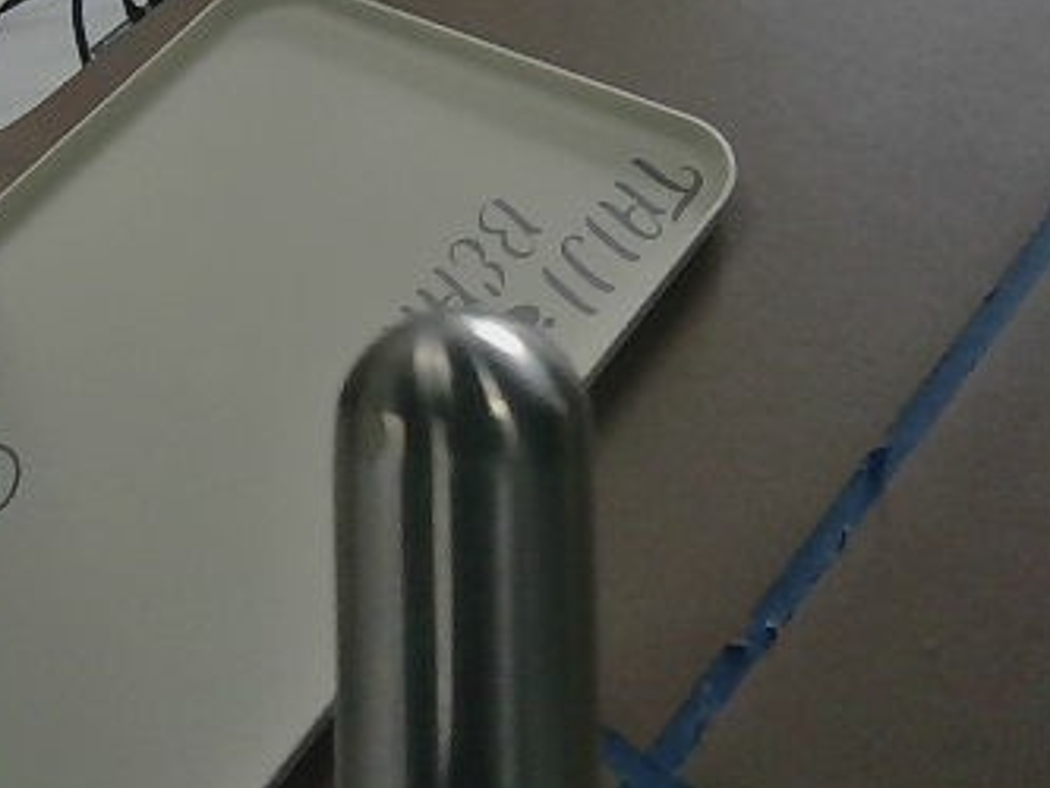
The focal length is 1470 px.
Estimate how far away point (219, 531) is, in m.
0.490
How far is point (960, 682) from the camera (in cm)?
39.7
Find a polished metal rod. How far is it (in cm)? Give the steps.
Position in the image: (465, 531)
Endpoints: (340, 622), (592, 619)
Apparent span = sqrt((592 - 340)**2 + (622 - 619)**2) = 252 px
Real span ~ 1.9 cm
Distance = focal length * real span / apparent span = 1470 * 1.9 / 252 = 11.1 cm
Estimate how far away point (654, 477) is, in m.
0.461
